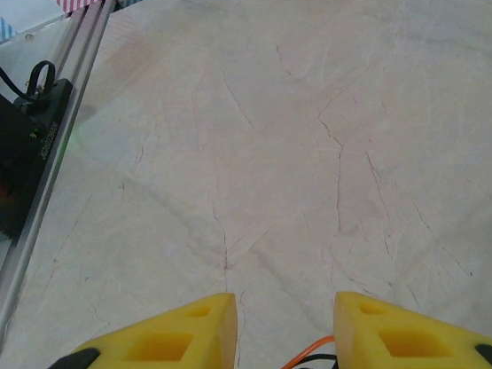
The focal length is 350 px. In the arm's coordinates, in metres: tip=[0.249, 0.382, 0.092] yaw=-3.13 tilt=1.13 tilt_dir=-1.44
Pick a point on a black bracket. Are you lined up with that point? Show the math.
Black bracket: pixel (31, 134)
Going straight down, the gripper lands at: (329, 365)
Offset right in the picture ≈ -0.250 m
Offset up in the picture ≈ 0.194 m
Picture right, in the arm's axes = (cos(yaw), sin(yaw)) = (cos(-3.13), sin(-3.13)) = (-1.000, -0.012)
Picture up, in the arm's axes = (-sin(yaw), cos(yaw)) = (0.012, -1.000)
Move = offset right · picture right + offset up · picture up = -0.250 · (-1.000, -0.012) + 0.194 · (0.012, -1.000) = (0.252, -0.191) m
Target = tip + move = (0.249, 0.382) + (0.252, -0.191) = (0.501, 0.191) m
Distance to move = √(0.252² + (-0.191)²) = 0.316 m
Lined up (within 0.02 m)? 0.316 ≥ 0.02, so no
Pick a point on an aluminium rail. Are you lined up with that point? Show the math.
Aluminium rail: pixel (76, 87)
Going straight down, the gripper lands at: (329, 365)
Offset right in the picture ≈ -0.255 m
Offset up in the picture ≈ 0.286 m
Picture right, in the arm's axes = (cos(yaw), sin(yaw)) = (cos(-3.13), sin(-3.13)) = (-1.000, -0.012)
Picture up, in the arm's axes = (-sin(yaw), cos(yaw)) = (0.012, -1.000)
Move = offset right · picture right + offset up · picture up = -0.255 · (-1.000, -0.012) + 0.286 · (0.012, -1.000) = (0.258, -0.283) m
Target = tip + move = (0.249, 0.382) + (0.258, -0.283) = (0.507, 0.099) m
Distance to move = √(0.258² + (-0.283)²) = 0.383 m
Lined up (within 0.02 m)? 0.383 ≥ 0.02, so no
